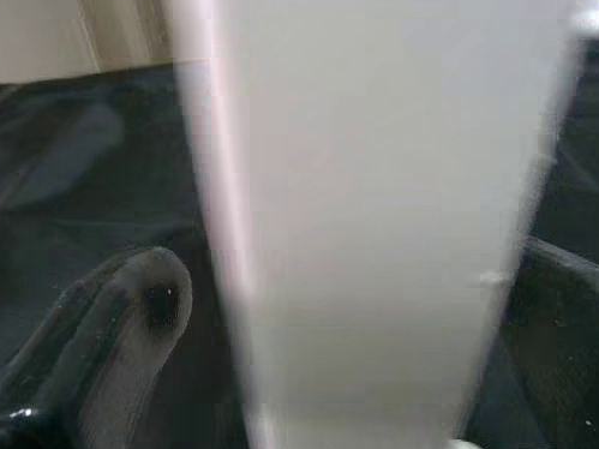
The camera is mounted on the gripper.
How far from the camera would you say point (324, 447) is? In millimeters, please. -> The camera is 95 millimeters from point (324, 447).
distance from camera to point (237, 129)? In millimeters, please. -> Around 61 millimeters.
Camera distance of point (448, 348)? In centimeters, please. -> Depth: 7.7 centimeters.
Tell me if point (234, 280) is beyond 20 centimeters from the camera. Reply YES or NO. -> NO
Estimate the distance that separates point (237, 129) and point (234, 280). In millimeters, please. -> Estimated: 23 millimeters.
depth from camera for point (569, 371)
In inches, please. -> I'd estimate 2.8 inches.
